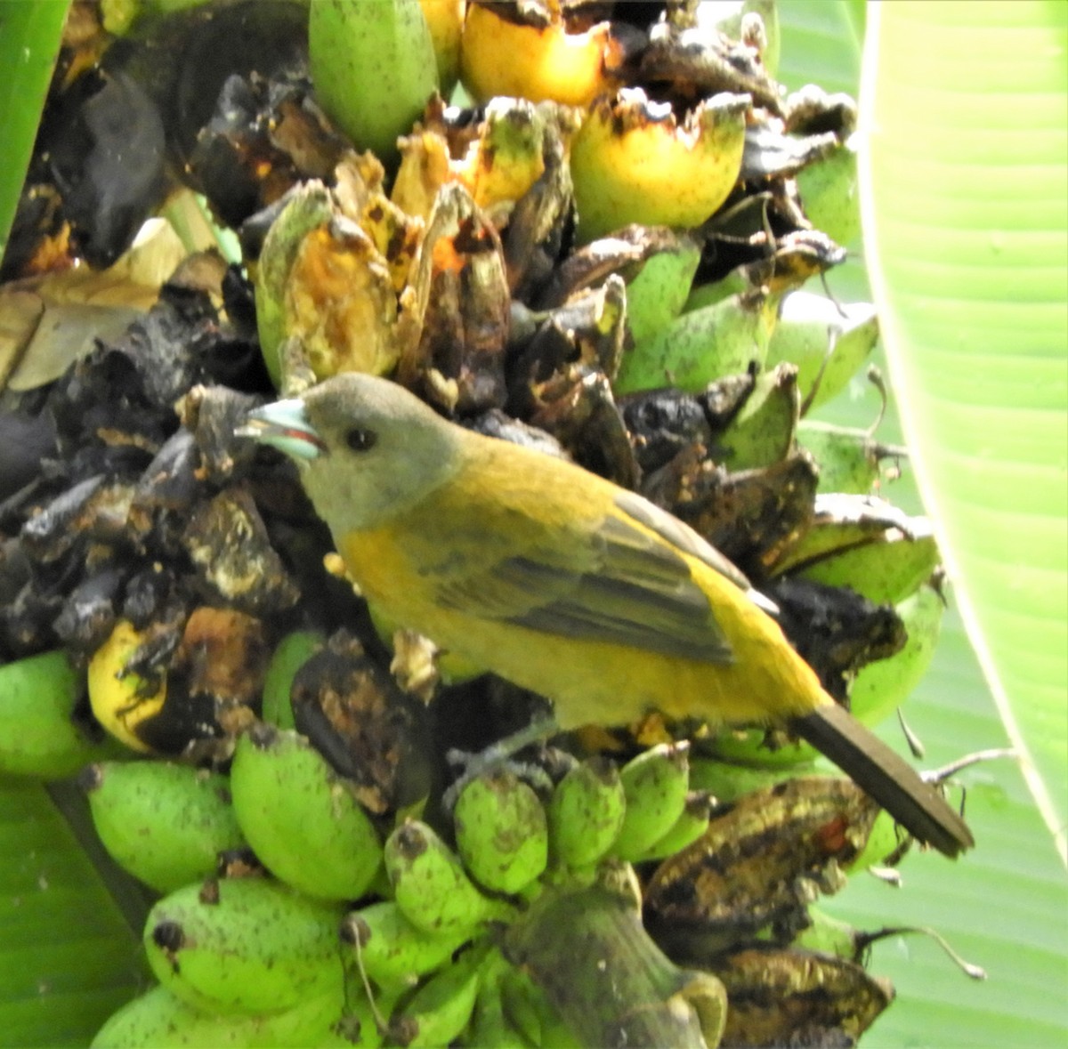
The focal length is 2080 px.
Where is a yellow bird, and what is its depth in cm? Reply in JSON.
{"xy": [564, 582], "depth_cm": 42.8}
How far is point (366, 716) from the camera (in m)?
0.351
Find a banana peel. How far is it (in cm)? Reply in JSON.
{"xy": [655, 163], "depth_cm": 39.6}
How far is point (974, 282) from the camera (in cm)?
31.2
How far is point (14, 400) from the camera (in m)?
0.399
